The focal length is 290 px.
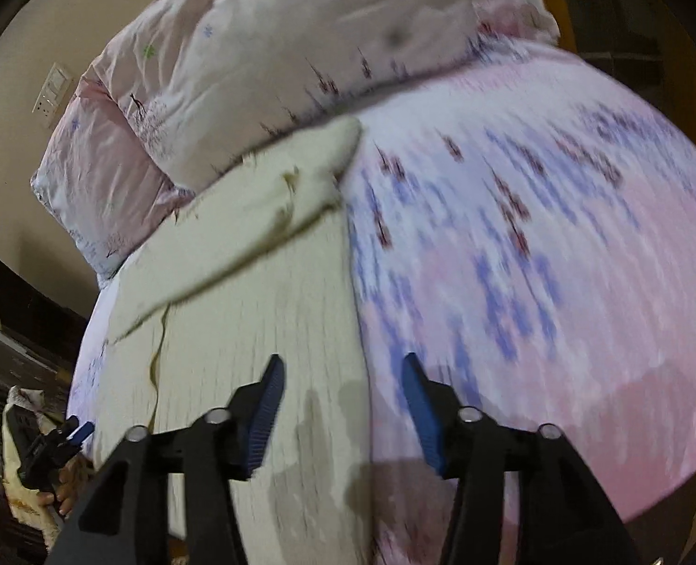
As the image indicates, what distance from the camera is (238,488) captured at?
0.13m

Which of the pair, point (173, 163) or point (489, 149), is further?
point (173, 163)

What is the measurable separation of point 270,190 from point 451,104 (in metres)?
0.21

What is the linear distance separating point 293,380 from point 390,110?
300 millimetres

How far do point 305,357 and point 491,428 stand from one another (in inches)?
4.50

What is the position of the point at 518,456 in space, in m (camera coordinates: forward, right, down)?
(0.060, 0.049, 0.050)

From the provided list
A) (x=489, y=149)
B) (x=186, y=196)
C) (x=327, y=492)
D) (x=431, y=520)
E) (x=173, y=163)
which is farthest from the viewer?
(x=186, y=196)

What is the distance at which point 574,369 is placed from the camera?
0.10 metres

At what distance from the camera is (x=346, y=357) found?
0.487ft

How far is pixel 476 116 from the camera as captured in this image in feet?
0.71

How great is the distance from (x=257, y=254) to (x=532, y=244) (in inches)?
8.08

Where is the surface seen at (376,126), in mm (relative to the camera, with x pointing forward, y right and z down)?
(279, 31, -171)

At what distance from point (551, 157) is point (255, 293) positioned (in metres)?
0.25

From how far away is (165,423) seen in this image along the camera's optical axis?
186 millimetres

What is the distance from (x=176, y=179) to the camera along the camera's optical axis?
1.328 ft

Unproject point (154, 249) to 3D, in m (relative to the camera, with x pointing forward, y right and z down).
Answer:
(0.415, -0.338, -0.061)

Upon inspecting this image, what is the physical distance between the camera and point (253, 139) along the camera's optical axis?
1.155 feet

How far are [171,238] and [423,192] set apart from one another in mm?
388

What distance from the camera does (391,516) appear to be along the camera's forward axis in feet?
0.33

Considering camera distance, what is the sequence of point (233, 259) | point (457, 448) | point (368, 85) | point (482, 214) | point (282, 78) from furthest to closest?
point (368, 85) > point (282, 78) > point (233, 259) > point (482, 214) > point (457, 448)

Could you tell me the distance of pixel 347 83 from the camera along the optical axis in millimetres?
301

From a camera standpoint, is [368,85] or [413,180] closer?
[413,180]

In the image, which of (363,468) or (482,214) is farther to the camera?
(482,214)
